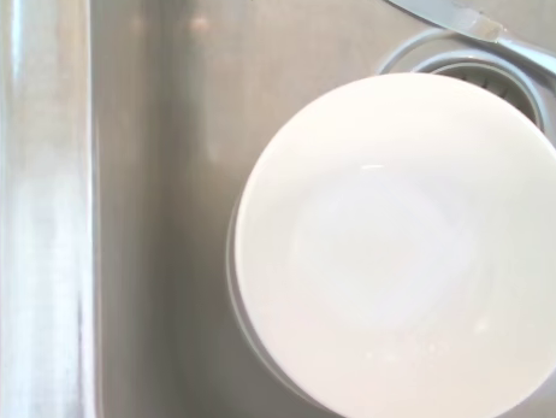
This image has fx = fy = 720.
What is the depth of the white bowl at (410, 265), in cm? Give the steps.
Physical size ≈ 15.8 cm
Opposite edges: (341, 415), (485, 90)
Size in pixels = √((485 − 341)² + (415 − 90)²) = 355 px
Distance from the camera = focal length × physical size / size in pixels = 720 × 15.8 / 355 = 32.0 cm
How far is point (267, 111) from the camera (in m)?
0.424
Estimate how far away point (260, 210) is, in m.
0.326
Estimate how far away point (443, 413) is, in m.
0.318
